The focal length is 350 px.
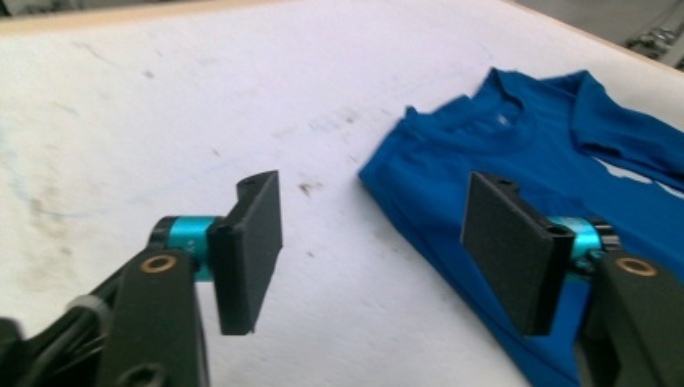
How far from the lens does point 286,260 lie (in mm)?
165

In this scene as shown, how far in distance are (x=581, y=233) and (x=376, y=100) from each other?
0.705ft

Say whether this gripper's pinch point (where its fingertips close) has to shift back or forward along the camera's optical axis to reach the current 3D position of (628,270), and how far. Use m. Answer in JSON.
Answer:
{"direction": "back", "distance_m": 0.044}

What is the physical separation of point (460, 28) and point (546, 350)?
385 mm

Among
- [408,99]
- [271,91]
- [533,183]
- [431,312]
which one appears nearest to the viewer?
[431,312]

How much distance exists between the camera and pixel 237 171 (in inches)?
7.85

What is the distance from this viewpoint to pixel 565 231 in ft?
0.245

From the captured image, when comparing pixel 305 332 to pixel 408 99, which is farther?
pixel 408 99

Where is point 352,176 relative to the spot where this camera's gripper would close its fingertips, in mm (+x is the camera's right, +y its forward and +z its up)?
(-4, 100, 12)

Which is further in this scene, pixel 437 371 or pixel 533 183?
pixel 533 183

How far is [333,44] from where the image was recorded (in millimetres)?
335

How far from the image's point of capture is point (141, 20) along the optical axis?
311mm

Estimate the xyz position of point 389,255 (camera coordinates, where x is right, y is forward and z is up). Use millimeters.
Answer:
(24, 176, -31)

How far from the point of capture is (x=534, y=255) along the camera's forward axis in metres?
0.077

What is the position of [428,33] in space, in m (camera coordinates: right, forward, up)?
(0.097, 0.393, 0.181)

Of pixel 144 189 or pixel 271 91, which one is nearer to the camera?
pixel 144 189

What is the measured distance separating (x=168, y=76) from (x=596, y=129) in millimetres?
343

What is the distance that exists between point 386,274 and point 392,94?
171mm

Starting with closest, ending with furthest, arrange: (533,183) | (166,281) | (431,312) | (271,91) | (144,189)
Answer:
(166,281)
(431,312)
(144,189)
(533,183)
(271,91)

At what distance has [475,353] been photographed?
14.8cm

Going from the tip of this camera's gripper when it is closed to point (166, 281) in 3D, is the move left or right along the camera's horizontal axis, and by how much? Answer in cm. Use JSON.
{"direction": "left", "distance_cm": 4.2}

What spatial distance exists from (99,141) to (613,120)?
0.390m

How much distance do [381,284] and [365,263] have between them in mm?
13

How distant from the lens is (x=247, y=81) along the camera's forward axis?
0.267 metres

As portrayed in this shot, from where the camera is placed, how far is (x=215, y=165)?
0.201 meters

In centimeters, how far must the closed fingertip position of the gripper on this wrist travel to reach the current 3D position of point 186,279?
6.3

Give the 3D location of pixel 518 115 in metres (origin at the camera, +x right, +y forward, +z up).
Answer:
(0.142, 0.281, 0.063)
